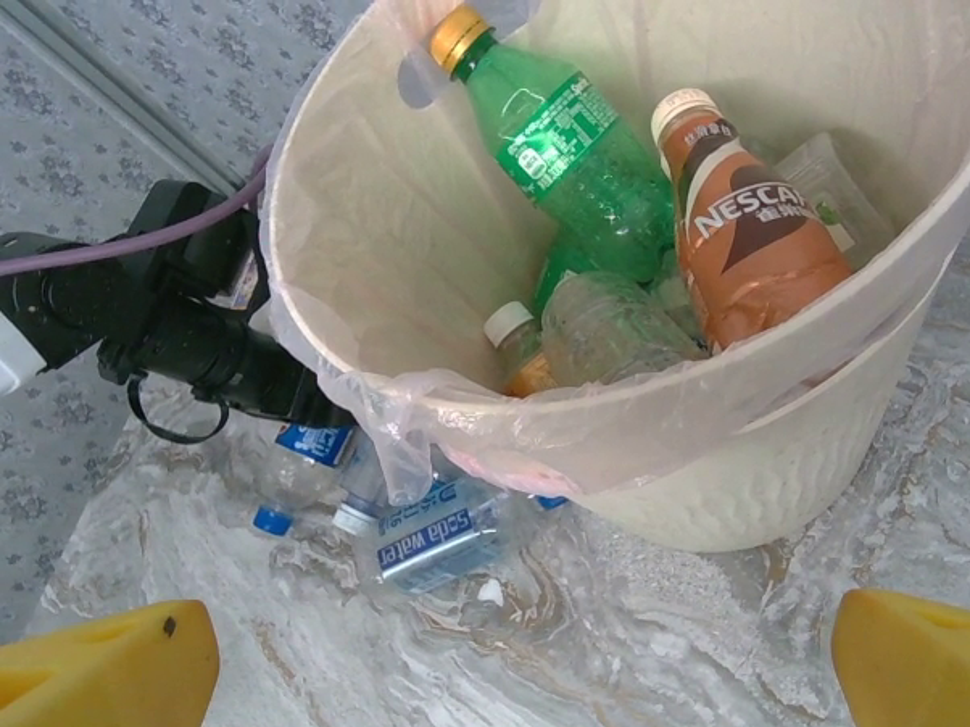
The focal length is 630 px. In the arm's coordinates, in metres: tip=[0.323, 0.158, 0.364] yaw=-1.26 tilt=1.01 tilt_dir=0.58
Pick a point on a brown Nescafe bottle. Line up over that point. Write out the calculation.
Brown Nescafe bottle: at (742, 226)
Spot straight below the gripper: (758, 708)
Gap right in the picture: about 0.047 m, ignoring height (the point only appears left of the landing spot because of the viewpoint)
Gap up in the picture: about 0.153 m
Picture right, in the arm's axes = (cos(yaw), sin(yaw)) = (cos(-1.26), sin(-1.26)) = (0.306, -0.952)
Picture up, in the arm's axes = (-sin(yaw), cos(yaw)) = (0.952, 0.306)
Move = gap right * picture right + gap up * picture up = 0.047 * (0.306, -0.952) + 0.153 * (0.952, 0.306) = (0.160, 0.002) m
Goal = tip + move = (0.323, 0.158) + (0.160, 0.002) = (0.483, 0.160) m
Length of the move = sqrt(0.160^2 + 0.002^2) = 0.160 m
Lined up before the move (within 0.02 m)? 0.160 >= 0.02, so no
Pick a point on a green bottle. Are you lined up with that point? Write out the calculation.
Green bottle: at (564, 153)
Spot straight below the gripper: (758, 708)
Gap right in the picture: about -0.021 m
Gap up in the picture: about 0.228 m
Picture right, in the arm's axes = (cos(yaw), sin(yaw)) = (cos(-1.26), sin(-1.26)) = (0.306, -0.952)
Picture up, in the arm's axes = (-sin(yaw), cos(yaw)) = (0.952, 0.306)
Move = gap right * picture right + gap up * picture up = -0.021 * (0.306, -0.952) + 0.228 * (0.952, 0.306) = (0.211, 0.090) m
Goal = tip + move = (0.323, 0.158) + (0.211, 0.090) = (0.534, 0.248) m
Length of the move = sqrt(0.211^2 + 0.090^2) = 0.229 m
Lined up (within 0.02 m)? 0.229 >= 0.02, so no
